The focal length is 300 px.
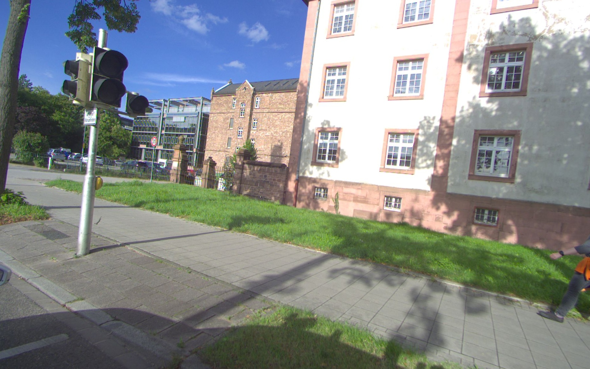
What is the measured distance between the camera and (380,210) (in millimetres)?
14430

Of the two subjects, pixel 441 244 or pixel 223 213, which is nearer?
pixel 441 244

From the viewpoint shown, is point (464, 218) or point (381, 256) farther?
point (464, 218)

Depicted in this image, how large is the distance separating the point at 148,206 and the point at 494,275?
30.1 ft

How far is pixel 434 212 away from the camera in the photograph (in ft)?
43.6

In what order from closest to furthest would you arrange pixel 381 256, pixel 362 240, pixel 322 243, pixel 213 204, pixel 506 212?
pixel 381 256, pixel 322 243, pixel 362 240, pixel 213 204, pixel 506 212

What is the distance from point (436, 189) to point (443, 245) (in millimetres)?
6361

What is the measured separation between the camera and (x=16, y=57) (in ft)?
21.6

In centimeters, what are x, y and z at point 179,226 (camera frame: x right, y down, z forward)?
(-282, 79, 733)

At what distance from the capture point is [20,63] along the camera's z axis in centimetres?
675

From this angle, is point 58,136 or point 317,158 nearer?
point 317,158

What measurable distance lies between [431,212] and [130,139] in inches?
3223

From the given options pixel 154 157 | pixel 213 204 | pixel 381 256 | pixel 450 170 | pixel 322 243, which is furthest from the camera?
pixel 154 157

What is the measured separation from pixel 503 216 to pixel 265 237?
33.3 feet

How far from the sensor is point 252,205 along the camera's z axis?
40.1 ft

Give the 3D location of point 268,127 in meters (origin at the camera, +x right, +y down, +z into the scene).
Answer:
(-5.13, -11.63, 56.27)

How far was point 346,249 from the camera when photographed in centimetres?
648

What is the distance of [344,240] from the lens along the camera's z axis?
7.05 metres

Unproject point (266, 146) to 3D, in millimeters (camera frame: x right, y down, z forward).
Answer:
(-5585, -8204, 56415)

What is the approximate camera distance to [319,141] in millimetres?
16465

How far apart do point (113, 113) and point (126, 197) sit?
694 cm

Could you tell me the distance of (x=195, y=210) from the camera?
9.17 metres

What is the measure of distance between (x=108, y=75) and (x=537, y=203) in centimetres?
1397
